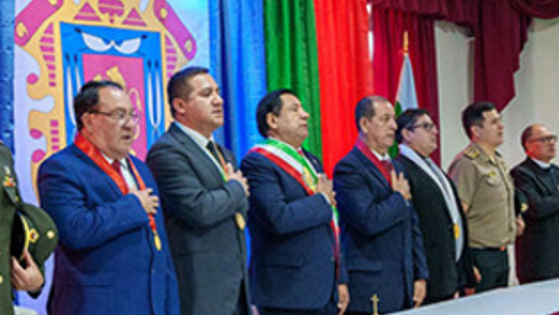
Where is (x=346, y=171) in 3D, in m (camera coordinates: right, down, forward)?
(0.27, 0.06, 4.50)

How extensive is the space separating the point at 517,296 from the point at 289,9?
2.40m

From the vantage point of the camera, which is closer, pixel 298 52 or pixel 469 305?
pixel 469 305

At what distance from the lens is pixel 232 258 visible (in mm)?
3594

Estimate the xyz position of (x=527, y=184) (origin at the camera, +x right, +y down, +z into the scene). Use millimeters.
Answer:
(1327, 142, 6026)

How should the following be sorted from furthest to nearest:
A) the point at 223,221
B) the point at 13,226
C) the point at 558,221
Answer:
1. the point at 558,221
2. the point at 223,221
3. the point at 13,226

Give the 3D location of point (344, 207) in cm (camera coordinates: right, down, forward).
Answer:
(26, 20, 447)

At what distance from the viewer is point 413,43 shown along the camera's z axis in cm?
793

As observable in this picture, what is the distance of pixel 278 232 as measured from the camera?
3.89 meters

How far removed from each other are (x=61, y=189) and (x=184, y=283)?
578 mm

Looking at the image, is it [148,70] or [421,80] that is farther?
[421,80]

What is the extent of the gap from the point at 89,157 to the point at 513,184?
3.18 metres

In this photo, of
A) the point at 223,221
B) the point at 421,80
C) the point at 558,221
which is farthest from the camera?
the point at 421,80

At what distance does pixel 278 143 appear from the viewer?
4091 mm

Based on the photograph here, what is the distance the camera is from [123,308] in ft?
10.3

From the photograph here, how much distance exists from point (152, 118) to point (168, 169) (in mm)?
1627

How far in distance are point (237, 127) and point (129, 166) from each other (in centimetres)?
235

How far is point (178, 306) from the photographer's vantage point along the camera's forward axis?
336 centimetres

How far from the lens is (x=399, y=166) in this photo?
482 cm

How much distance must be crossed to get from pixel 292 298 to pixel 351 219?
1.99 ft

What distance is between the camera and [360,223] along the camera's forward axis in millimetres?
4413

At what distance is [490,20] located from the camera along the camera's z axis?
862cm

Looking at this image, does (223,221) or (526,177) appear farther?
(526,177)
